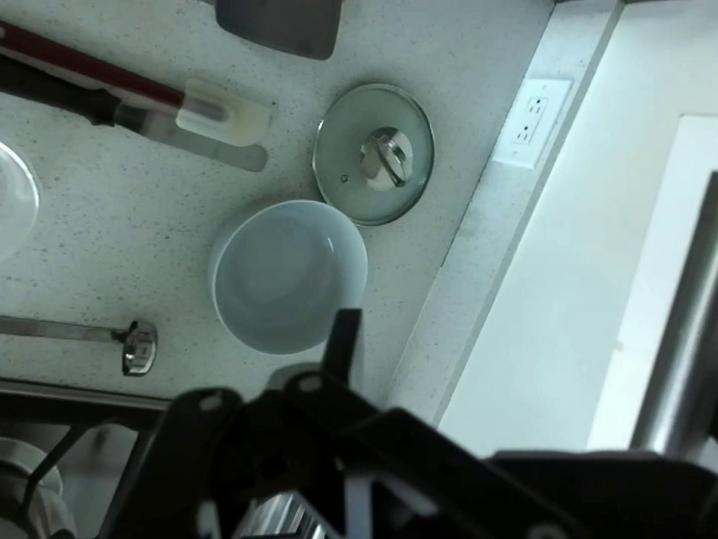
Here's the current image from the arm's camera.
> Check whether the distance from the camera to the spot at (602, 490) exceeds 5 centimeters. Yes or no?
Yes.
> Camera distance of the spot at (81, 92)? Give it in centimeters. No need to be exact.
50 centimeters.
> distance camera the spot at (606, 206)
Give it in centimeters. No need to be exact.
63 centimeters.
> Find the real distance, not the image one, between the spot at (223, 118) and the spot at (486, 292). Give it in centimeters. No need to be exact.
39 centimeters.
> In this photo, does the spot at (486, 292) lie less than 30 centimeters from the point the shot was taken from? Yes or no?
No.
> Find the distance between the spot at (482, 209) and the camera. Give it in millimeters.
763 millimeters.
